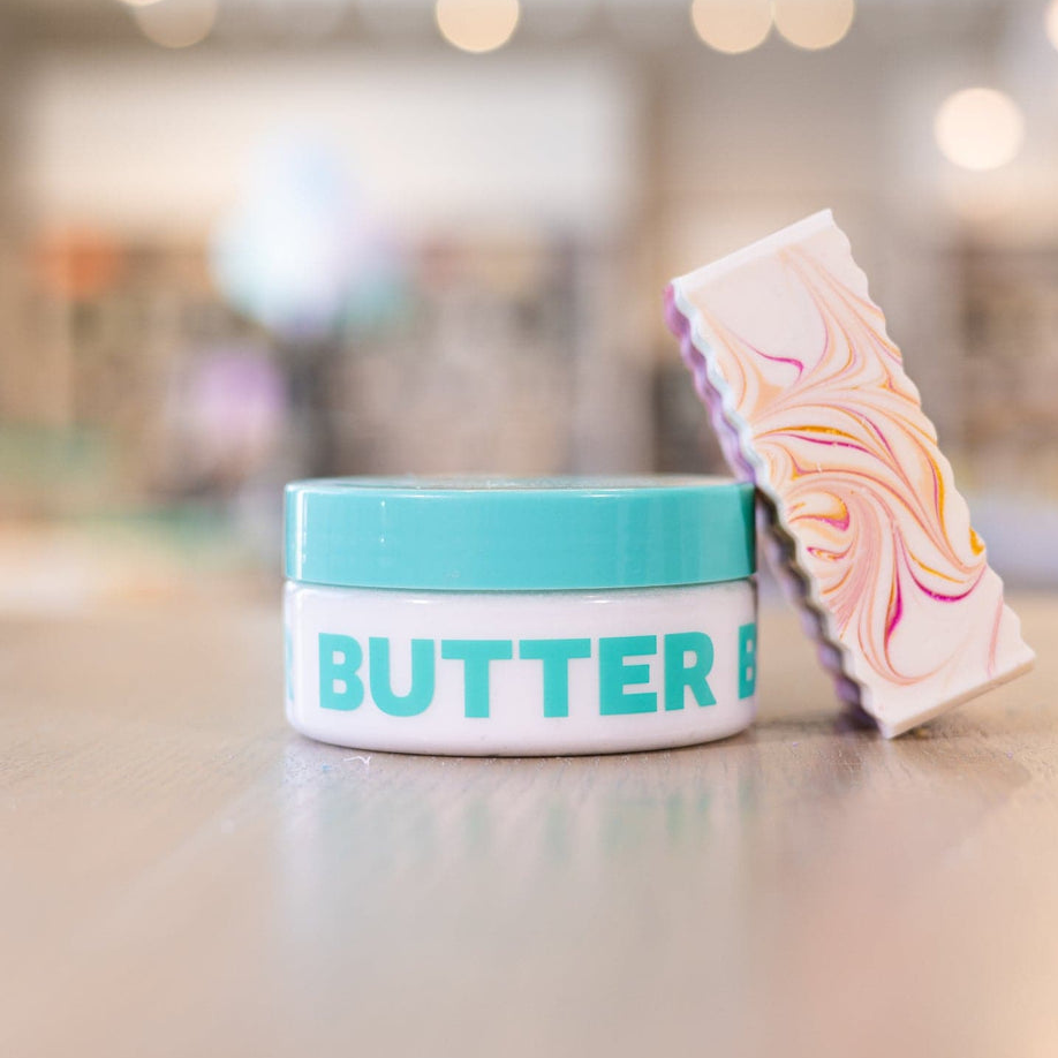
[request] Who is nearer to the camera, the glossy plastic lid at x=520, y=533 or the spot at x=354, y=914?
[reply] The spot at x=354, y=914
[request] How far away from the viewer does the round cosmetic jar at x=519, y=614 sit? Roughly is fine.
[reply] ~38 cm
[request] What depth would a depth sensor at the camera report for the white jar base at x=522, y=670? Roughly is fine.
[reply] ~37 cm
[request] Looking at this photo, what's the depth of the spot at x=438, y=527? Roughly is fine.
[reply] ~38 cm
[request] How far is the spot at x=334, y=742 from me, looking through this camera? Roughly is fine.
[reply] ~39 cm
[request] Report the point-to-point distance between the glossy plastic lid at x=520, y=533 and the spot at x=581, y=741. Roughly is fine.
[reply] ~4 cm
[request] If you measured straight from the round cosmetic jar at x=519, y=614 to the white jar base at x=522, y=670 with a ruler, what would you get? Roughly is fine.
[reply] ~1 cm
